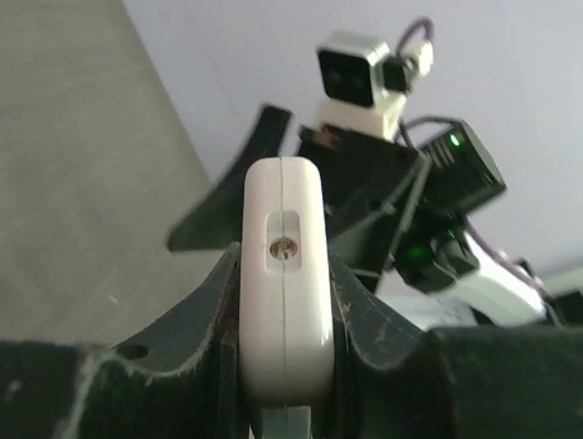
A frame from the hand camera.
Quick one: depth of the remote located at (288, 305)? 9.1 cm.
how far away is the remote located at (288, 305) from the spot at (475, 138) 29.4 cm.
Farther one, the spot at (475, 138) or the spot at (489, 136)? The spot at (489, 136).
